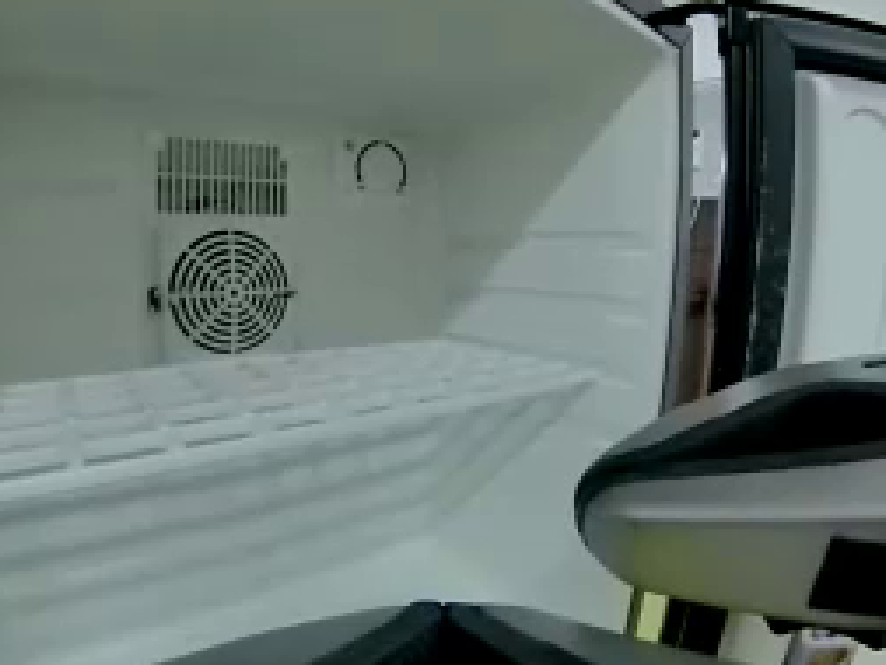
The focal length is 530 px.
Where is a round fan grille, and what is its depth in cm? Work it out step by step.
Pixel: (232, 292)
Opposite edges: (166, 292), (292, 292)
Span in pixels = 292 - 166 = 126 px
True span ≈ 8.4 cm
Depth = focal length · true span / span in pixels = 530 · 8.4 / 126 = 35.3 cm
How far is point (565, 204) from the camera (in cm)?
33.5
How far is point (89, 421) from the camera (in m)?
0.197
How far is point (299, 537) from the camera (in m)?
0.398
